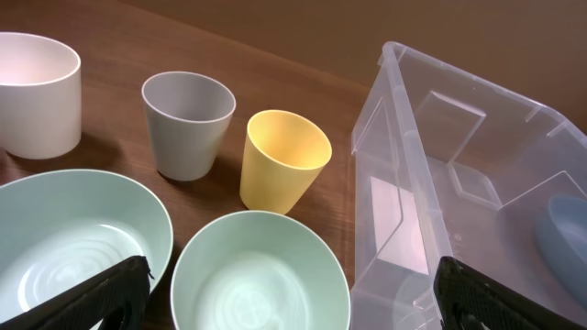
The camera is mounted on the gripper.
**Question:** A lid slides in horizontally and hides the grey cup located at x=190, y=104 only after hiding the yellow cup located at x=288, y=149. From which side of the image does it enter: left or right?
**Answer:** right

**Question:** If this picture were rotated 180 degrees, would the yellow cup located at x=288, y=149 end up to the right or left of the grey cup located at x=190, y=104?
**Answer:** left

